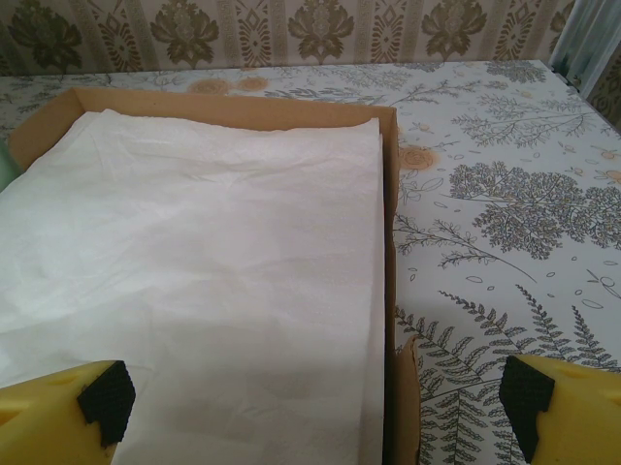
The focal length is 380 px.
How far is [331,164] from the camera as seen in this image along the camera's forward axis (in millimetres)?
201

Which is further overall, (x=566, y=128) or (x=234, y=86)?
(x=234, y=86)

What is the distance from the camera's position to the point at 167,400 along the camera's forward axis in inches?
4.84

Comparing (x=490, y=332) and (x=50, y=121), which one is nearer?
(x=490, y=332)

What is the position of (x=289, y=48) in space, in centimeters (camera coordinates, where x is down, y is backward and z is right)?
(-20.0, -41.1, -2.6)

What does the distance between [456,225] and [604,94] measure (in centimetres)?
31.8

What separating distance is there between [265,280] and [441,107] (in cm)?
25.7

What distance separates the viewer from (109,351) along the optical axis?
0.137 metres

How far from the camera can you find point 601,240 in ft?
0.744

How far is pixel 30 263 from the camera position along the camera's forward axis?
0.550 feet

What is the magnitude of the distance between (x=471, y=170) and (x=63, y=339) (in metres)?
0.259

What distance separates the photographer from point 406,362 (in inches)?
4.88

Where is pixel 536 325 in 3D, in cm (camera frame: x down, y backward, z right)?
(4.7, -19.0, 11.2)

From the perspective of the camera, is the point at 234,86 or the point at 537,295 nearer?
the point at 537,295

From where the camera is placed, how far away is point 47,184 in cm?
19.9

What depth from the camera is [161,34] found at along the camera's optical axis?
1.285ft

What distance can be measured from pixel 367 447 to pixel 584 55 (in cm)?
47.7

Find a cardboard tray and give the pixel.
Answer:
[393,194]
